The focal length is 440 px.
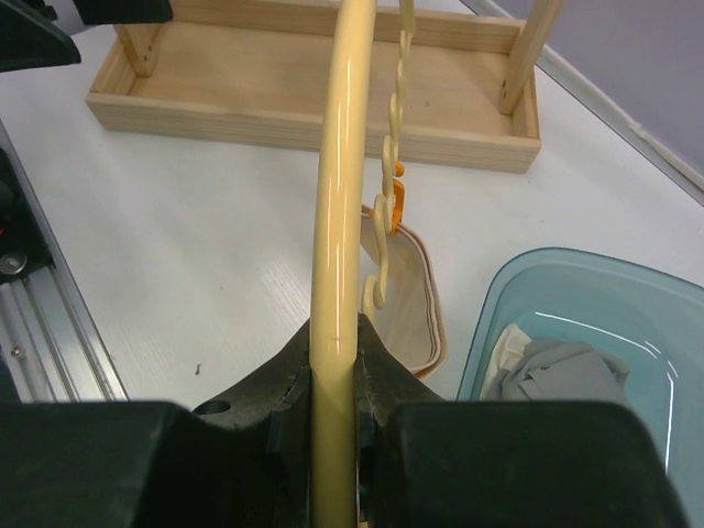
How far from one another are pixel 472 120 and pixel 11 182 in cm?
60.1

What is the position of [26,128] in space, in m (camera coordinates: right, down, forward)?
(-0.444, -0.188, 0.582)

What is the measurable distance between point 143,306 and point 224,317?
9.3 cm

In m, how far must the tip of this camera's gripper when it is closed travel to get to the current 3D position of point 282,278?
0.356

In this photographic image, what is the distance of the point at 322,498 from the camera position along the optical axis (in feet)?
0.322

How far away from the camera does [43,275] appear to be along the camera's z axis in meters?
0.492

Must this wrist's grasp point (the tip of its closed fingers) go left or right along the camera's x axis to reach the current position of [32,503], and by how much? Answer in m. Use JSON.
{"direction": "left", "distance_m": 0.017}

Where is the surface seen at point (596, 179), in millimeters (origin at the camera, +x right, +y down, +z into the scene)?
(321, -115, 570)

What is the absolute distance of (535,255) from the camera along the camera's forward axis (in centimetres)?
43.3

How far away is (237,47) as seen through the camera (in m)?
0.650

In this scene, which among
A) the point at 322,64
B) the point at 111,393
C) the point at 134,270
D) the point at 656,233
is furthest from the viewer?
the point at 322,64

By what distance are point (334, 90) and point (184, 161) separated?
50.9 centimetres

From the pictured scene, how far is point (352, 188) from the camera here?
10.7 cm

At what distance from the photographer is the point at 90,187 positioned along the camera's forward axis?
1.781 ft

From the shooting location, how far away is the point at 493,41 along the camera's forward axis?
64.5 centimetres

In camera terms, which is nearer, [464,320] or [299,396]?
[299,396]

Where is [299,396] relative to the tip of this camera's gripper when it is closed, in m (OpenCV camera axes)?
(-0.005, 0.005, -0.066)

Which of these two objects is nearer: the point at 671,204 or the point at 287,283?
the point at 287,283

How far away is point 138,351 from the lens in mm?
457

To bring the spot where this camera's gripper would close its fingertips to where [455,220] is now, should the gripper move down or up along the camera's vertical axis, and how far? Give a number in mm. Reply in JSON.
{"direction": "up", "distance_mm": 77}

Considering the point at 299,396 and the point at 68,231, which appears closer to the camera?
the point at 299,396

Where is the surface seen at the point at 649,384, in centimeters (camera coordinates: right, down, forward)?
(30.3, 12.0, 44.1)

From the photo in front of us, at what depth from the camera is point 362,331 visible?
121 mm

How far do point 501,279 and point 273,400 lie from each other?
14.94 inches

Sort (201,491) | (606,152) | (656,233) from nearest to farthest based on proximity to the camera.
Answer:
(201,491) < (656,233) < (606,152)

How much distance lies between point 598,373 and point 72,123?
0.705 meters

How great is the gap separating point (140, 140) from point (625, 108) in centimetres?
69.1
